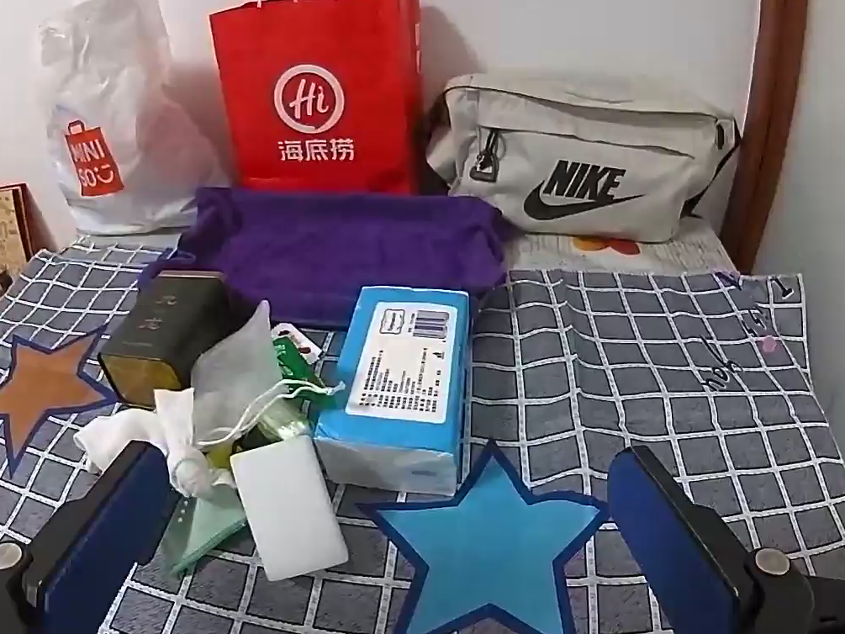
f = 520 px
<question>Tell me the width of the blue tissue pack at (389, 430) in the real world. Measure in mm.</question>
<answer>approx. 79 millimetres</answer>
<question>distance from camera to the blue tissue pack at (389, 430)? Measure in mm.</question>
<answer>approx. 314 millimetres</answer>
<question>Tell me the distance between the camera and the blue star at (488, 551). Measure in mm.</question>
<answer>approx. 293 millimetres</answer>
